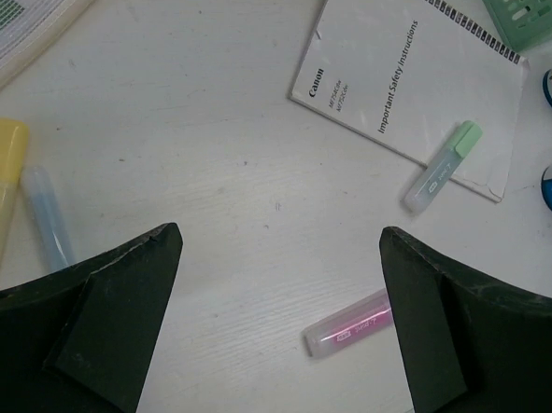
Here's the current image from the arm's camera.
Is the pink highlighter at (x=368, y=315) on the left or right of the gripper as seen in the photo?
right
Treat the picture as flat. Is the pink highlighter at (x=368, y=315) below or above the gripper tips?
below
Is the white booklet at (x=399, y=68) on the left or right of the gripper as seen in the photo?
right
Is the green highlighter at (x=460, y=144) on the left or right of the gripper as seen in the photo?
right
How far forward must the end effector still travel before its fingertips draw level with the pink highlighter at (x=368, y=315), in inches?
around 1.3 inches
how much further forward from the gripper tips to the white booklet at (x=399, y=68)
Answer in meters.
around 0.253 meters
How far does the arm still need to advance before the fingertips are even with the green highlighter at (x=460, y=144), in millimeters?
around 187 millimeters
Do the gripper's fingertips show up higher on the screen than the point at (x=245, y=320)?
yes
